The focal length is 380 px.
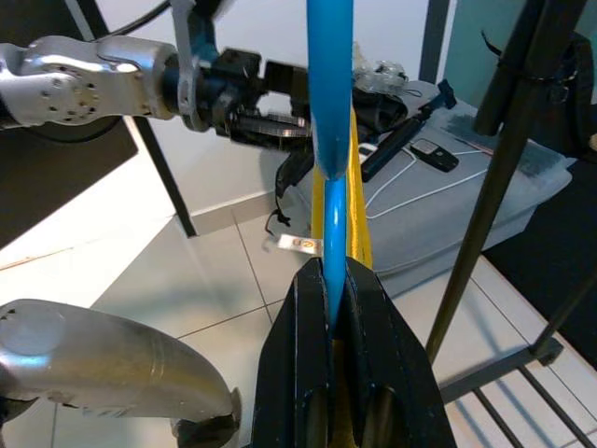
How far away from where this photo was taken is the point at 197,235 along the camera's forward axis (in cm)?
130.7

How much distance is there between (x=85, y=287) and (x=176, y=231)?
0.336 m

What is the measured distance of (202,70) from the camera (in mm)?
270

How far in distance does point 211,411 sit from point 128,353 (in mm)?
206

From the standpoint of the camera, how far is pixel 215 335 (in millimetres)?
1021

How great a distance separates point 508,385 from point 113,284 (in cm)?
113.4

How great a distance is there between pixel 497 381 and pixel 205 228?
0.961 meters

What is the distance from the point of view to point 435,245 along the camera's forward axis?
726mm

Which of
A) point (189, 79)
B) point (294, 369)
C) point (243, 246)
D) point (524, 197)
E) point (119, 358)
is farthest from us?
point (243, 246)

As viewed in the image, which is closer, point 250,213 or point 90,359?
point 90,359

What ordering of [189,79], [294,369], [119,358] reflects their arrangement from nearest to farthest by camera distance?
[294,369]
[189,79]
[119,358]

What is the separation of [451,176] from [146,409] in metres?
0.723

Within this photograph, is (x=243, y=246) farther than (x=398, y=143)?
Yes

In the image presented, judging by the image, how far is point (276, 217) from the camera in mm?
1281

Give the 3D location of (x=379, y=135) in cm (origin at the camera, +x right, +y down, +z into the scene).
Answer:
(18.6, -19.3, 85.4)

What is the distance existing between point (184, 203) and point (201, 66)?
40.74 inches

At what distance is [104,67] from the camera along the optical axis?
26.9 cm

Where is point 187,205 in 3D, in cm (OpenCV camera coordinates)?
(-36.8, -4.9, 125.6)

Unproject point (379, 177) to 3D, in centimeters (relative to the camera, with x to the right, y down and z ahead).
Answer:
(18.3, -9.6, 84.4)

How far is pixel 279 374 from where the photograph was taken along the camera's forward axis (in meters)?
0.068

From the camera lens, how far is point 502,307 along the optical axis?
3.129 feet

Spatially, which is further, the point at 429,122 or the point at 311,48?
the point at 429,122

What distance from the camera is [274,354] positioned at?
7.2 centimetres
